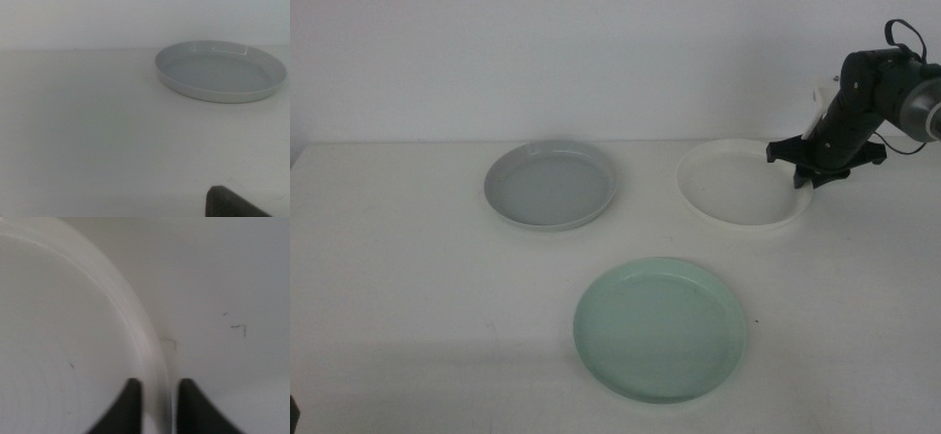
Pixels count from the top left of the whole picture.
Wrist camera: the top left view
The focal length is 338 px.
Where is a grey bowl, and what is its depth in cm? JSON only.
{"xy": [220, 70], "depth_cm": 54.1}
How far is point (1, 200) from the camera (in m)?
0.316
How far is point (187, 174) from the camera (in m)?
0.341
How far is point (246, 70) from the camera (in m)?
0.537
